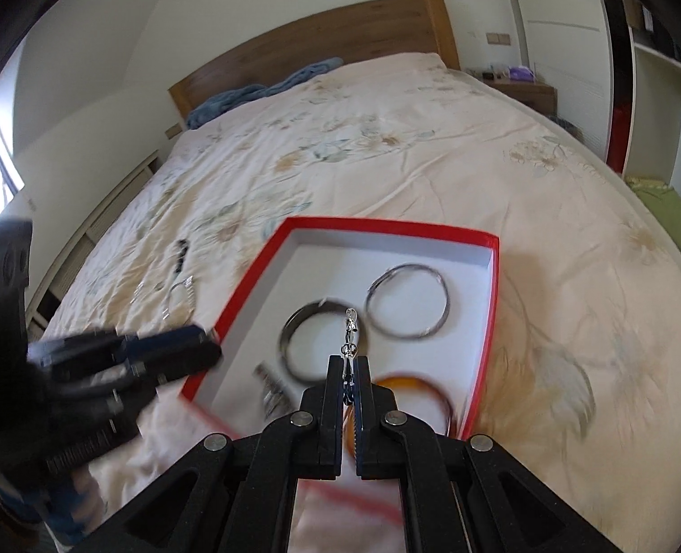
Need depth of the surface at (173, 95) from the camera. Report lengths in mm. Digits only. 1410
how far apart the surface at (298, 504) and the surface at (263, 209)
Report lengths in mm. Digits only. 369
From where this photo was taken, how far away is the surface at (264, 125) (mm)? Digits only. 871
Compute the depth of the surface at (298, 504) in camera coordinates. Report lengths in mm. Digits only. 137
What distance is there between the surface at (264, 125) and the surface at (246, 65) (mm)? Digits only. 958
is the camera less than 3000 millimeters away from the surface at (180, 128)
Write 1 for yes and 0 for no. 1
